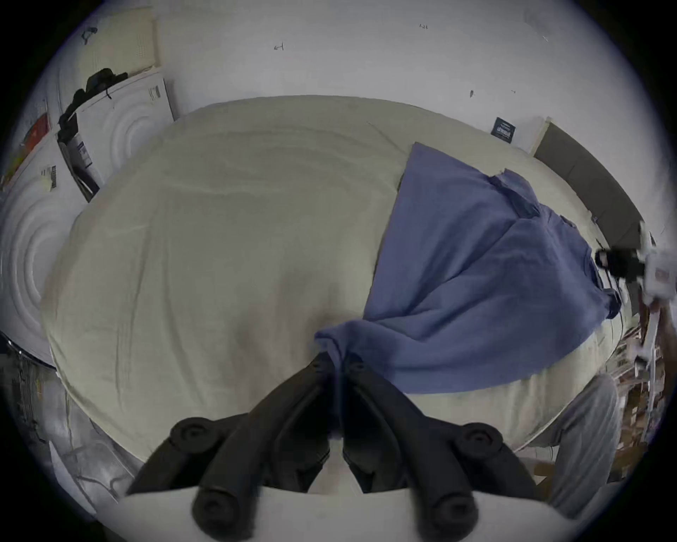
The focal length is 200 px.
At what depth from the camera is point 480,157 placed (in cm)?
37.9

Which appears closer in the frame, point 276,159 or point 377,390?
point 377,390

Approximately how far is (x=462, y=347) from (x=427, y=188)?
20.0cm

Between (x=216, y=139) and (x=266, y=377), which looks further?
(x=216, y=139)

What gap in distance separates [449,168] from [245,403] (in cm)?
40.2

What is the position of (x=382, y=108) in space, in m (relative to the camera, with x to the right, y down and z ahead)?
(0.151, -0.571, 0.537)

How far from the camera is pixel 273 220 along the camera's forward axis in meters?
0.19

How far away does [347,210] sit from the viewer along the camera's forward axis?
0.20 m

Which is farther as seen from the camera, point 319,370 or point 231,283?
point 231,283

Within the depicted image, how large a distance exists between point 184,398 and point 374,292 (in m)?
0.17

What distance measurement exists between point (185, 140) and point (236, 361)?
0.56m

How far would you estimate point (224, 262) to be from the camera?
16.2cm

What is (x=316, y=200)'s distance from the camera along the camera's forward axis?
0.687ft

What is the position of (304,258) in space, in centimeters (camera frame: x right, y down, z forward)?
(-3.0, -1.1, 17.0)

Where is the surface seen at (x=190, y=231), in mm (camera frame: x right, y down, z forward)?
(-164, -45, 179)

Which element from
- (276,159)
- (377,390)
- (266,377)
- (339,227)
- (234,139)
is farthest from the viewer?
(234,139)

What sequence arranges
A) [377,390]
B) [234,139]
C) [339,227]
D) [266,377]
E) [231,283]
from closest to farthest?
[377,390] → [266,377] → [231,283] → [339,227] → [234,139]

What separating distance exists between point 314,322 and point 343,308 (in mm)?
25

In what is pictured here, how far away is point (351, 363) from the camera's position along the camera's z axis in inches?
3.86

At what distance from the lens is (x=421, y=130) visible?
413 millimetres

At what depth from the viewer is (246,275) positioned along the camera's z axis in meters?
0.16

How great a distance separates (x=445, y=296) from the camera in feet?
0.49

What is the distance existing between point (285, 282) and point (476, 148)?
25.35 inches
